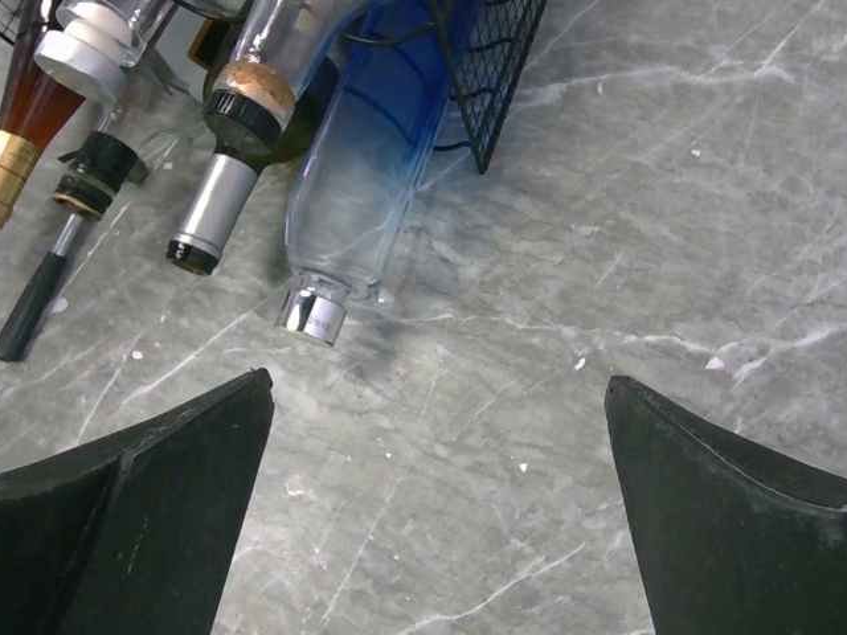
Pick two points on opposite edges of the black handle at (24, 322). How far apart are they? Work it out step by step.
True size: about 8.0 cm
Edges: (4, 360), (60, 255)
Apparent size = sqrt((60 - 4)^2 + (360 - 255)^2) = 119 px
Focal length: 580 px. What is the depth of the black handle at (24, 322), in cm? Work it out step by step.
Depth = focal length * true size / apparent size = 580 * 8.0 / 119 = 39.0 cm
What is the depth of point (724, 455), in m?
0.089
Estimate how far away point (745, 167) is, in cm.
35.2
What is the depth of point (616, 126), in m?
0.373
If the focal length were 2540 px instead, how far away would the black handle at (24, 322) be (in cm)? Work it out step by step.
Depth = focal length * true size / apparent size = 2540 * 8.0 / 119 = 170.8 cm
